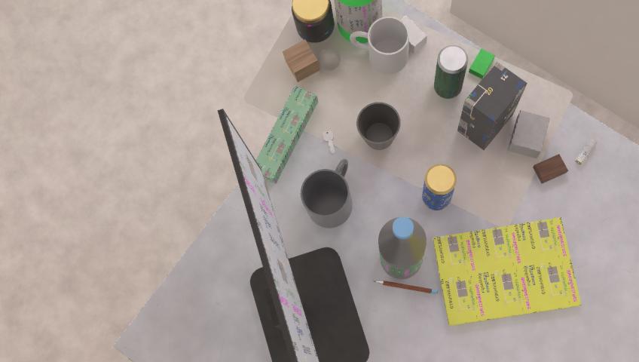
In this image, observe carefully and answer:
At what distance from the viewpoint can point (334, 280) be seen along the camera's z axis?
4.601 ft

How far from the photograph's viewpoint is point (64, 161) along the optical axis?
2205mm

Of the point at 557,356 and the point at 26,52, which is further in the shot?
the point at 26,52

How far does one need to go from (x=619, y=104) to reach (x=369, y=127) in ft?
2.914

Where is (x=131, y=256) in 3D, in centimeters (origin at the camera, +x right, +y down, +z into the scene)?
(-51.0, 20.3, 211.9)

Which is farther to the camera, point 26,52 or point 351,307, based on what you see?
point 26,52

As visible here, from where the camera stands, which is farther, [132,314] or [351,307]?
[132,314]

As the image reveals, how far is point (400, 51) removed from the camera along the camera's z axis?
1.411 meters

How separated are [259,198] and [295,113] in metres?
0.351

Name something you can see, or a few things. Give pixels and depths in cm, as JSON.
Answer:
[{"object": "book", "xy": [506, 271], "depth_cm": 137.6}, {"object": "key", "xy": [329, 139], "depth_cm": 147.4}, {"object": "cube", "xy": [301, 60], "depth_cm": 147.0}, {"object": "battery", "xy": [585, 151], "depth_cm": 141.3}]

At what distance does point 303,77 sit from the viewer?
59.24 inches

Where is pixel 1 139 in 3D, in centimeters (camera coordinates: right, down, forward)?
(-91.2, -12.0, 224.0)

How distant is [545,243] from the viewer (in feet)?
4.531

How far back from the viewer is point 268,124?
2.175 meters

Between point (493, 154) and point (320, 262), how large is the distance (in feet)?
1.228

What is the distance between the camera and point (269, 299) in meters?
1.134

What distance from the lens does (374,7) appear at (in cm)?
140.0

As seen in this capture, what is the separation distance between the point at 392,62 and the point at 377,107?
9.4 cm
